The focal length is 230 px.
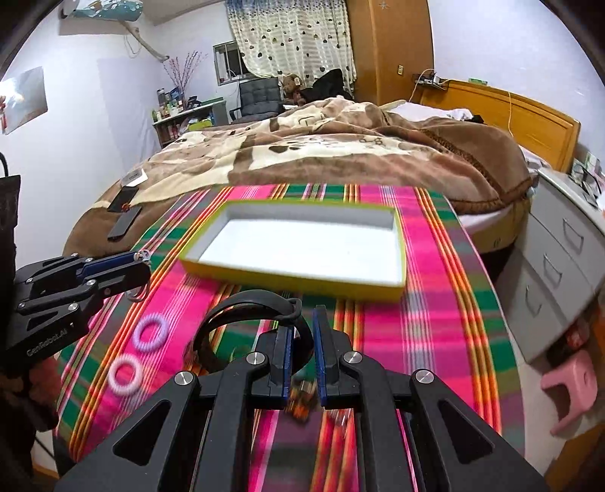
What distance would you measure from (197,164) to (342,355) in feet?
3.114

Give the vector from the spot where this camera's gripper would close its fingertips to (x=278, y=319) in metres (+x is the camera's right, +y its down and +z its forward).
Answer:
(-0.012, -0.006, -0.026)

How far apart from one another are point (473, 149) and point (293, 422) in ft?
3.066

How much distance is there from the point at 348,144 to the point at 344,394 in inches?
36.15

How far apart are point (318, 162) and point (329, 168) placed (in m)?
0.054

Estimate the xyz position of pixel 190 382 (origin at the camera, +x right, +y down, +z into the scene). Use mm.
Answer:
(-37, 43, 63)

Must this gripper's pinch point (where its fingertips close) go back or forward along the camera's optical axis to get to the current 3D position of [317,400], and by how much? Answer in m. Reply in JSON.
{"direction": "forward", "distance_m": 0.041}

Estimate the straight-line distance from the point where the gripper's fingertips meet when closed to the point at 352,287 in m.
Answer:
0.115

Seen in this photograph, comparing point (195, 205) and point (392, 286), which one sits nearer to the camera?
point (392, 286)

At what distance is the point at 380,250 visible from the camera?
0.981ft

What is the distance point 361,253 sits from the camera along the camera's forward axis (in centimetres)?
29.8

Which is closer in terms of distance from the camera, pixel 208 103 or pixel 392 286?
pixel 392 286

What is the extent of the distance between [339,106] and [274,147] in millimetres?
686

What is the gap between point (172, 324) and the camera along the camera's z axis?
0.783 feet

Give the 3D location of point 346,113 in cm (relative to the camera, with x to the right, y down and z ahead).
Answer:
(25.5, -79.2, 112.2)

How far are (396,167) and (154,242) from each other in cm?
67.3

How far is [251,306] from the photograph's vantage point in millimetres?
108

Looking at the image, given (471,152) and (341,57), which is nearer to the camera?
(471,152)

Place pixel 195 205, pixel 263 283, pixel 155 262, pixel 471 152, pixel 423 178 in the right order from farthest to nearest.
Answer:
pixel 471 152 → pixel 423 178 → pixel 195 205 → pixel 155 262 → pixel 263 283

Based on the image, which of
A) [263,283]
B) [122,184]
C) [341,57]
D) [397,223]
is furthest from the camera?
[341,57]

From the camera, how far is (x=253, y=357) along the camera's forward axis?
0.079 meters

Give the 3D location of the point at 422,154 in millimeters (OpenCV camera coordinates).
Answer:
(467, -381, 745)

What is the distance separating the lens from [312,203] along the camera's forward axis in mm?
354

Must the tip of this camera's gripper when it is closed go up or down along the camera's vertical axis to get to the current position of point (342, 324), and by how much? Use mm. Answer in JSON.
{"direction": "down", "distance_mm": 34}

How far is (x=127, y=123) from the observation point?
1446 millimetres

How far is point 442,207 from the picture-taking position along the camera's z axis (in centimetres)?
37.0

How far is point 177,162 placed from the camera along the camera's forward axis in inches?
34.62
